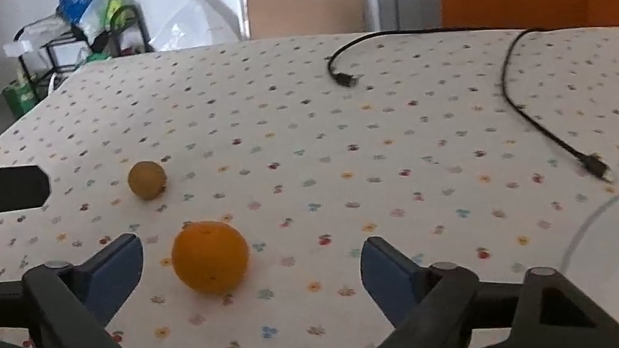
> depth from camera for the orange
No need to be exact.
approximately 21 cm
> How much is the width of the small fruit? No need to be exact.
approximately 3 cm
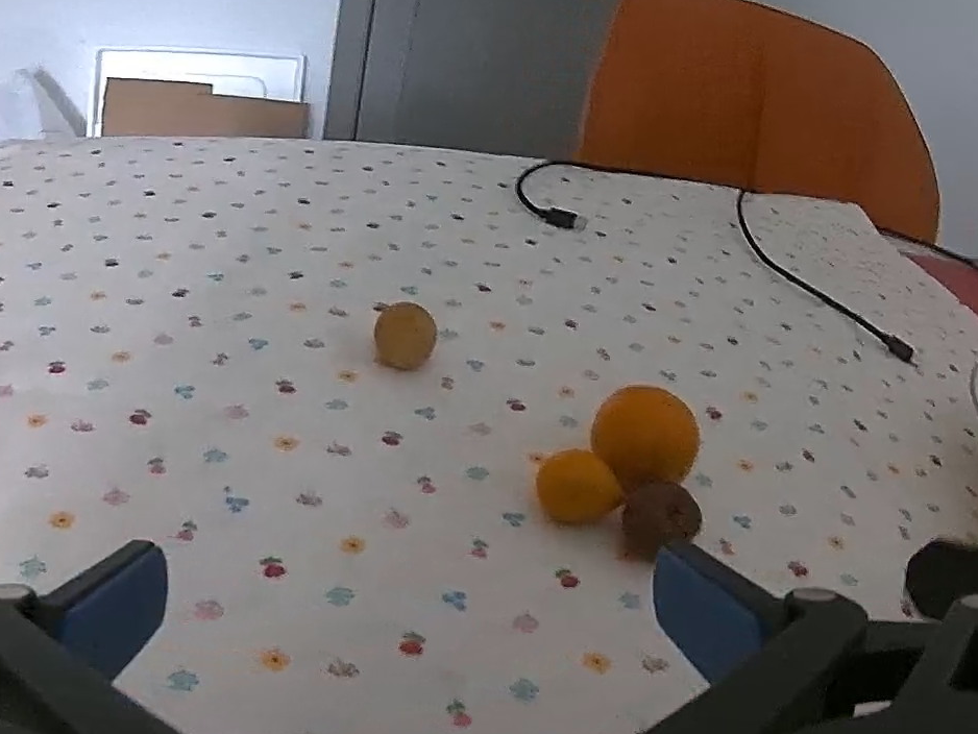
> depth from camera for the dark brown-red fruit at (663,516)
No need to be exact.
approximately 23 cm
